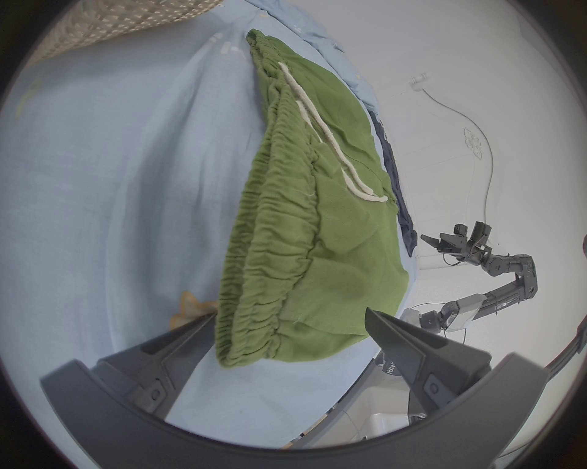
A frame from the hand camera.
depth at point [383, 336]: 3 inches.
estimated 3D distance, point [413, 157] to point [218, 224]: 47 inches.
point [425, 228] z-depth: 30 inches.
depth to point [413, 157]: 32 inches.
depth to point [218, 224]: 3 inches.
